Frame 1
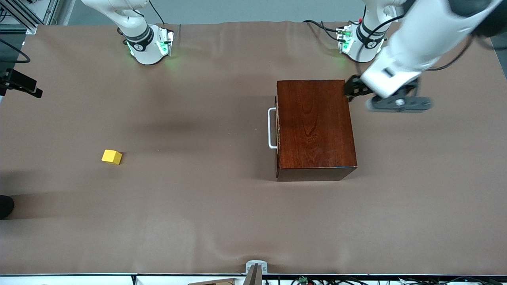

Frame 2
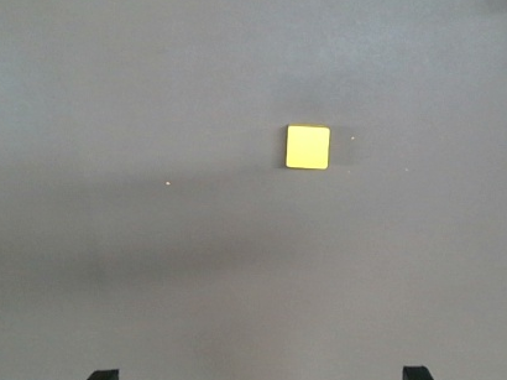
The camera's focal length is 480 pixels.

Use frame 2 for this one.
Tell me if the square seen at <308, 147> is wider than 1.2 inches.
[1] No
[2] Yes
[2]
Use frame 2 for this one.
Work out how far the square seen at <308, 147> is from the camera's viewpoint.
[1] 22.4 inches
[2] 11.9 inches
[1]
